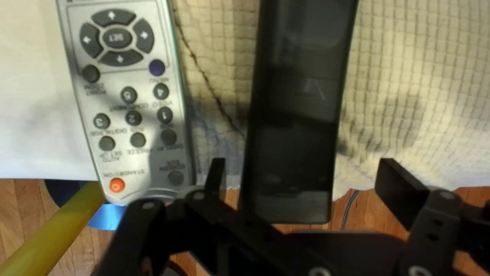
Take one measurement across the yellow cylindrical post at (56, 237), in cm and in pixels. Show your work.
Actual span: about 6.3 cm
Edges: (44, 224), (67, 248)
Span in the image = sqrt((67 - 44)^2 + (248 - 224)^2) = 33 px
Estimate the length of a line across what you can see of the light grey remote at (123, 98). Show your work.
Actual span: about 4.9 cm
Edges: (78, 106), (184, 88)
Span in the image = sqrt((184 - 78)^2 + (106 - 88)^2) = 108 px
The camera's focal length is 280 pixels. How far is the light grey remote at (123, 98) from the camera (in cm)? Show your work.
Distance from the camera = focal length * actual span / span in the image = 280 * 4.9 / 108 = 12.7 cm
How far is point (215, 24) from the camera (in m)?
0.150
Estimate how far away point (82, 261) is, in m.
0.893
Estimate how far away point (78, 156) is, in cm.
17.5
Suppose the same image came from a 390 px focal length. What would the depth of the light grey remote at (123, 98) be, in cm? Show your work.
Distance from the camera = focal length * actual span / span in the image = 390 * 4.9 / 108 = 17.7 cm
